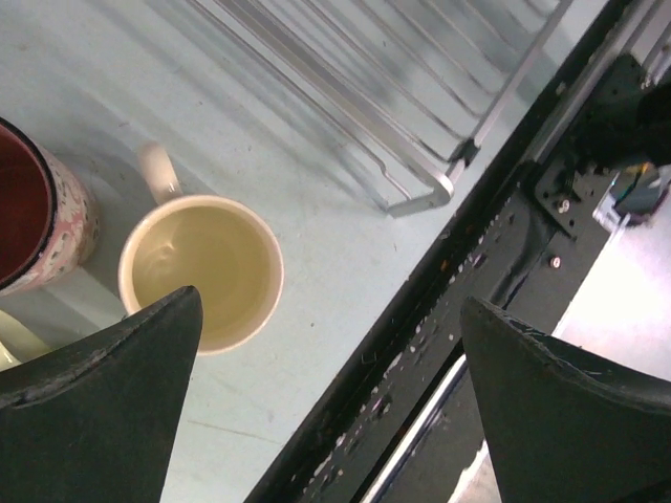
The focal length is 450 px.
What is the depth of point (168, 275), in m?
0.32
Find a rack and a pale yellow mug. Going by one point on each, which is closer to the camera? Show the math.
Rack: at (404, 100), depth ≈ 38.6 cm
Pale yellow mug: at (202, 243), depth ≈ 32.4 cm
Compare the depths: 32.4 < 38.6
Answer: pale yellow mug
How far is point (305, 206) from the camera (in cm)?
35.8
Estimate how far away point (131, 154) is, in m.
0.32
